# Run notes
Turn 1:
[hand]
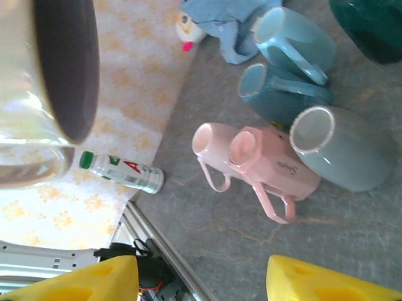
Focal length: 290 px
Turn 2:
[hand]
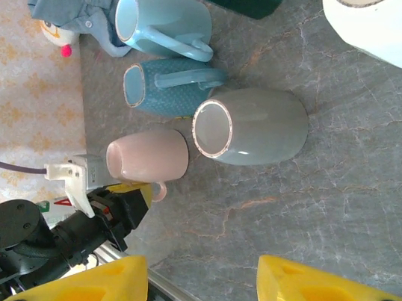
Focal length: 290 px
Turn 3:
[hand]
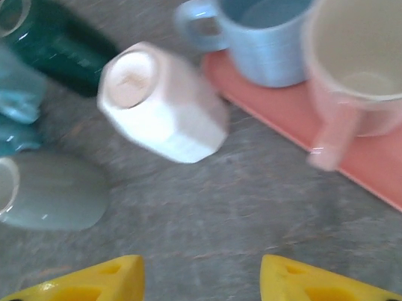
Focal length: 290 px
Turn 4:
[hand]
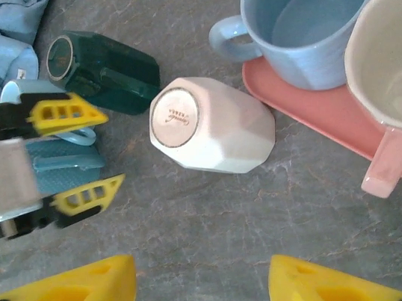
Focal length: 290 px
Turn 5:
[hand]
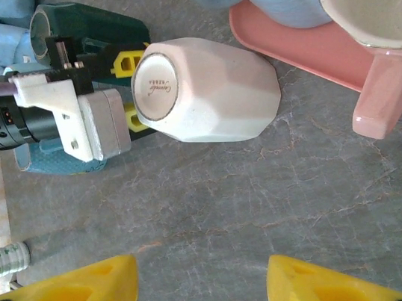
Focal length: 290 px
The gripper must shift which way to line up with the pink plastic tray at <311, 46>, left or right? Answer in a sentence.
Compared with the jaws, the pink plastic tray at <311, 46> is off to the right.
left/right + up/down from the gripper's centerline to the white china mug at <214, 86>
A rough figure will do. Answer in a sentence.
Lining up the fingers on the white china mug at <214, 86> means moving them 0 in right and 1 in up.
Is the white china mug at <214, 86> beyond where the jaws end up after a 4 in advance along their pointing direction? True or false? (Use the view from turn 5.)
True
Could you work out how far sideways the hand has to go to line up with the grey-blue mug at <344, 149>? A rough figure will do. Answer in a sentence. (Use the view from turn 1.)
Measured sideways from the fingers, the position of the grey-blue mug at <344, 149> is 5 in right.
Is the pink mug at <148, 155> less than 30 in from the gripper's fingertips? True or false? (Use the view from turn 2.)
True
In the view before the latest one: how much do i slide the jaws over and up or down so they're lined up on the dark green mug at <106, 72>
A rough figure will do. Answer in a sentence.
Centering the claw on the dark green mug at <106, 72> means moving it 4 in left and 1 in up.
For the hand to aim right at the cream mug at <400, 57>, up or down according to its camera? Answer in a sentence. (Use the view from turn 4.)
To point straight at the cream mug at <400, 57>, the robot's hand shifts in its camera picture up.
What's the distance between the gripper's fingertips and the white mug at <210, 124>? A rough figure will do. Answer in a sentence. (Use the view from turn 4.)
The white mug at <210, 124> sits 5 in from the gripper's fingertips.
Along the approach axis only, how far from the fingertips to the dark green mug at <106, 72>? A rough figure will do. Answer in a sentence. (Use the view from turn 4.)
Only counting the approach direction, the dark green mug at <106, 72> is forward of the fingertip plane by 10 in.
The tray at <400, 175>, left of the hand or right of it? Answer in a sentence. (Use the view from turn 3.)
The side of the gripper that the tray at <400, 175> is on is the right.
